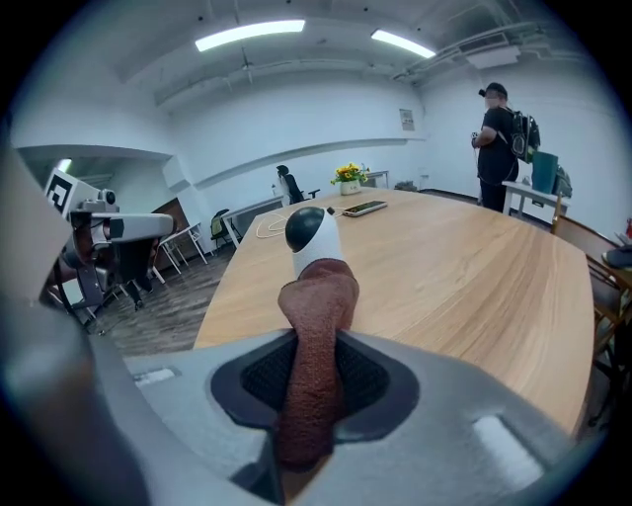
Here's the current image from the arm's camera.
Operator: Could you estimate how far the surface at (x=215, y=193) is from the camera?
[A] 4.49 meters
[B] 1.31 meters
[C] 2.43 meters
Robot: [C]
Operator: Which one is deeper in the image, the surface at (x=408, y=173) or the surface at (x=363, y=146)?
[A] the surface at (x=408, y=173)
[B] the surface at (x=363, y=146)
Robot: [A]
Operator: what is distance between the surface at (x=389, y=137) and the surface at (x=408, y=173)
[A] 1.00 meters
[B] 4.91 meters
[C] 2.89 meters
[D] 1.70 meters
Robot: [A]
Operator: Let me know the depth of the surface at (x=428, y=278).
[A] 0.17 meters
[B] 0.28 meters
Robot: [A]
